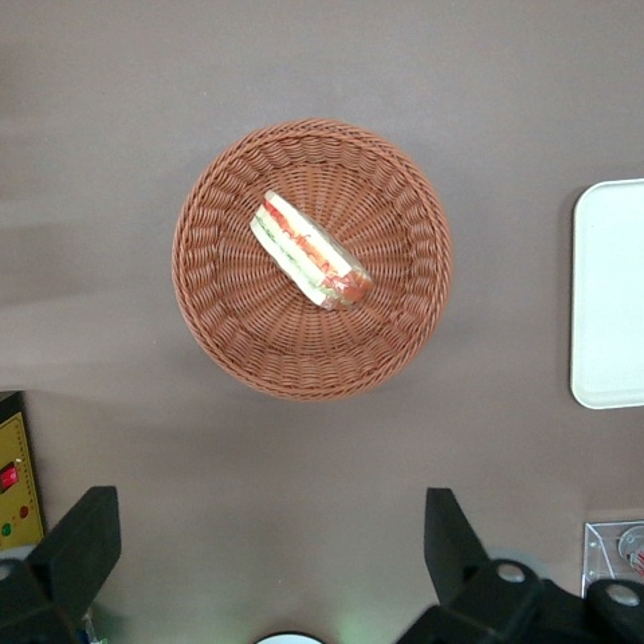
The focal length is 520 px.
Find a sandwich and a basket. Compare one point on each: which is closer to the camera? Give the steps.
Sandwich: pixel (311, 251), depth ≈ 48.8 cm
Basket: pixel (218, 309), depth ≈ 58.6 cm
Comparison: 48.8 < 58.6
Closer to the camera: sandwich
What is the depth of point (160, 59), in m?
0.56
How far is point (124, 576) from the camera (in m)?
0.69
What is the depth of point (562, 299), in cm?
60.5
